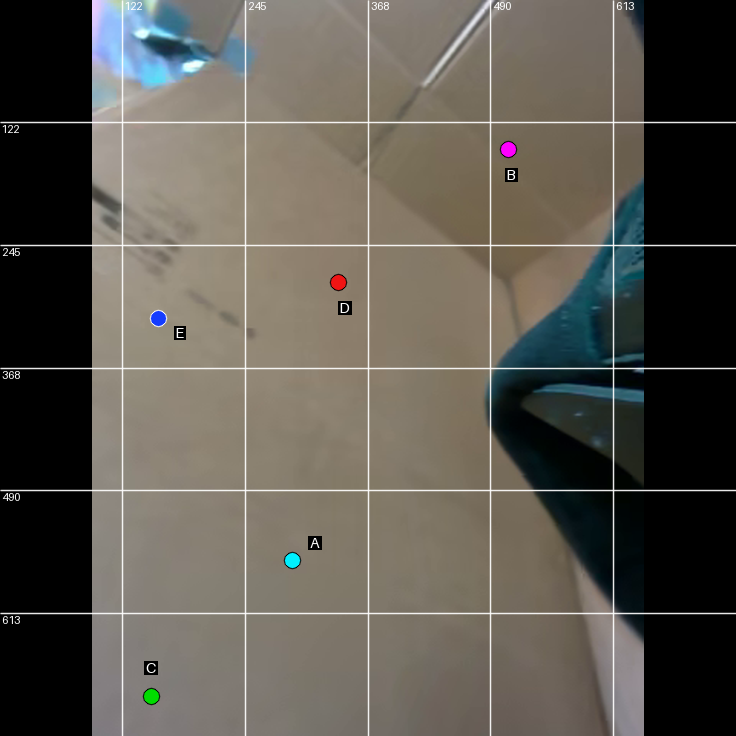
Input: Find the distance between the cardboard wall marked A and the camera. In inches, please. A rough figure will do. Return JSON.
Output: {"value_in": 14}
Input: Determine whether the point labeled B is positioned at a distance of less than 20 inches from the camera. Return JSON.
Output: {"value": false}
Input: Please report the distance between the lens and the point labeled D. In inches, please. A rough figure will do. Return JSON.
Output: {"value_in": 26}
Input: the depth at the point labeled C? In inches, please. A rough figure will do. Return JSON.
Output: {"value_in": 10}
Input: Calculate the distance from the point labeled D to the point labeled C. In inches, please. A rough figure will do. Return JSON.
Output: {"value_in": 19}
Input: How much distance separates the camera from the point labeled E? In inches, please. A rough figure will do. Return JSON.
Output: {"value_in": 16}
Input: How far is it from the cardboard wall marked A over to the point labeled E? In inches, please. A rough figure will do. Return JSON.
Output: {"value_in": 9}
